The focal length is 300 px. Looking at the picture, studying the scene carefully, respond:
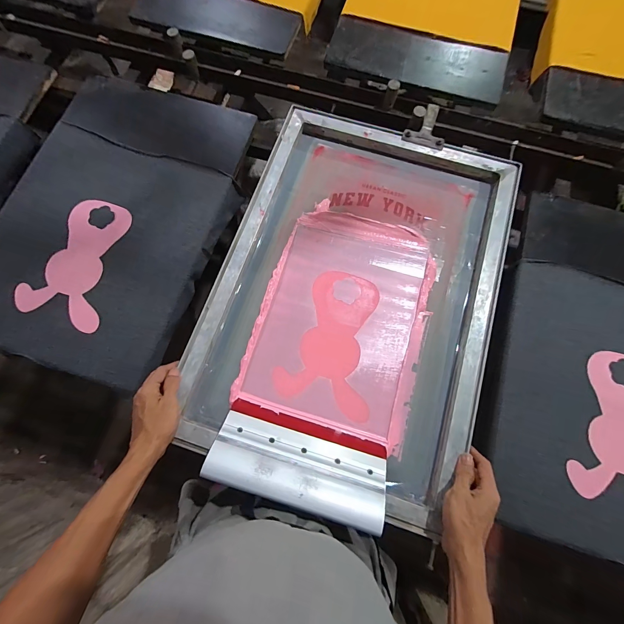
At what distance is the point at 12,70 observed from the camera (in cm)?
64.2

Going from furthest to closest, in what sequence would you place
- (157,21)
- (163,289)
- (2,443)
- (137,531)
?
(2,443) → (137,531) → (157,21) → (163,289)

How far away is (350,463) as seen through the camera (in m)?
0.443

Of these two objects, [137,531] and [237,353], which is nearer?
[237,353]

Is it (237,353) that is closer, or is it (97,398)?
(237,353)

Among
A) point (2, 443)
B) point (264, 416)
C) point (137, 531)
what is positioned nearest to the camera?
point (264, 416)

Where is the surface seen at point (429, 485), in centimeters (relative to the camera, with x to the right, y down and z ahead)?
(17.9, 26.6, 46.4)

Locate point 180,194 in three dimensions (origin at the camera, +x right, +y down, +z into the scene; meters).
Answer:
(-0.257, -0.228, 0.581)

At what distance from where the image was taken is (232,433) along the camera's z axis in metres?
0.442

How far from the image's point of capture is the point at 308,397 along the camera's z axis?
0.503 meters

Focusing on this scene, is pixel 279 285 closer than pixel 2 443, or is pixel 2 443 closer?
pixel 279 285

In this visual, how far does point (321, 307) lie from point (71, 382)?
4.971ft

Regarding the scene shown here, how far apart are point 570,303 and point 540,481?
31.5cm

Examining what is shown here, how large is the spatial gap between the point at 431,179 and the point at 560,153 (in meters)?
0.270

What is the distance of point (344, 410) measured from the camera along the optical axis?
49.9cm

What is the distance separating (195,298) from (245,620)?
0.507 metres

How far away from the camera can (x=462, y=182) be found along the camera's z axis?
609mm

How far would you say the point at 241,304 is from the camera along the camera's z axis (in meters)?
0.536

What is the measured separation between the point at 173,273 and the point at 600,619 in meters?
1.908

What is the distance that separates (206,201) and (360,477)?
1.813ft

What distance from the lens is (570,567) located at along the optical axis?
1219 mm

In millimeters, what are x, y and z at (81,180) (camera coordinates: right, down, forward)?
(-453, -258, 581)

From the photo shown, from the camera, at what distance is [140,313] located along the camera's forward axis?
1.744 feet
